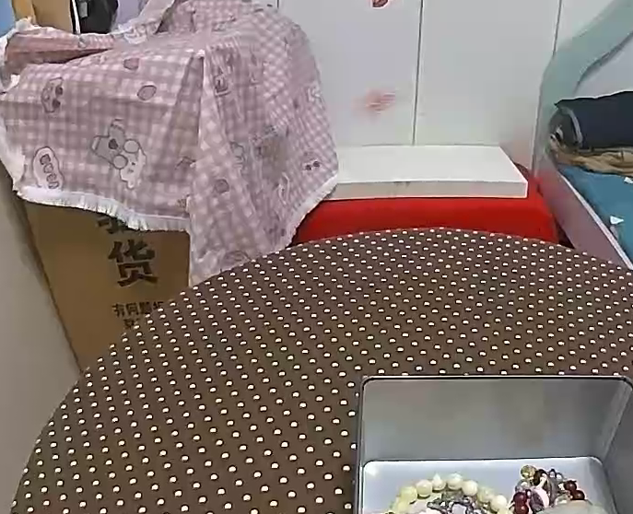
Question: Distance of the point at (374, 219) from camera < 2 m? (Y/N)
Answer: Y

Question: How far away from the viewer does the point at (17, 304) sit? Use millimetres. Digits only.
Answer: 1057

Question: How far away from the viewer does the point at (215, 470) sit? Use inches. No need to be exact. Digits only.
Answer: 13

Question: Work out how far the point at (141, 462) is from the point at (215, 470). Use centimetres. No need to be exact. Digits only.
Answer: 5

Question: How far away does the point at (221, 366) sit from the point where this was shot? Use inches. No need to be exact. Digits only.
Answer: 16

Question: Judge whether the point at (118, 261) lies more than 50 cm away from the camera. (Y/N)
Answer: Y

